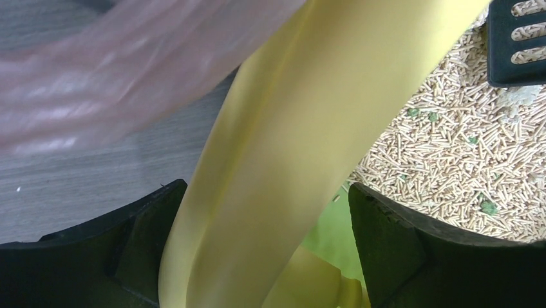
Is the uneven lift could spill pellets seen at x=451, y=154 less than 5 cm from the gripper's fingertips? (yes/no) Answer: no
